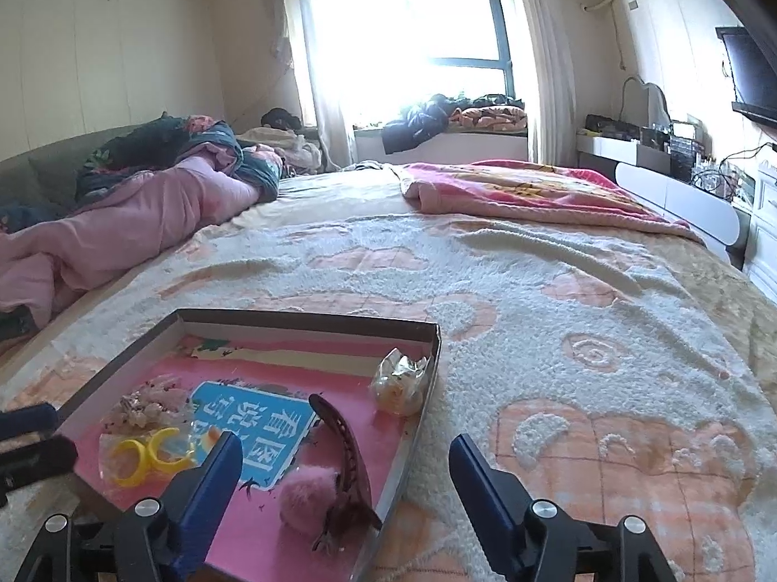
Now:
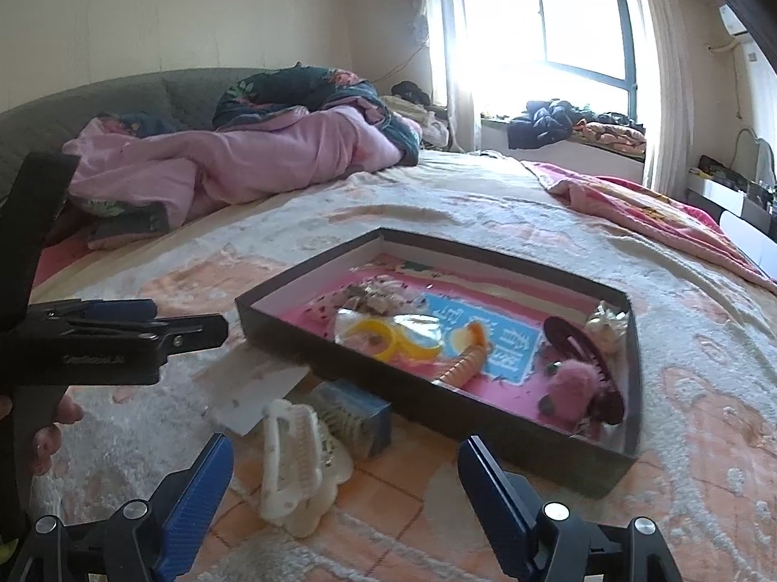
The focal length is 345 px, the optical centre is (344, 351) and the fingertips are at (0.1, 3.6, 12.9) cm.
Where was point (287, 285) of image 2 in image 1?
[88, 400]
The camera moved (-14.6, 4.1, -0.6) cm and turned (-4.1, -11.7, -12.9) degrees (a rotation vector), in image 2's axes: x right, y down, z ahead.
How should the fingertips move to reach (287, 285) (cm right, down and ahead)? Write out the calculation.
In image 1: (88, 400)
Lens distortion: too large to triangulate
Depth by eye ≈ 31.7 cm
Right of the camera ≈ -5.4 cm
Down from the camera ≈ -6.2 cm
Offset = (right, down, depth) − fingertips = (-5.4, -6.2, 31.7) − (0.1, 3.6, 12.9) = (-5.5, -9.8, 18.8) cm
Would the fingertips close on that exact spot? no
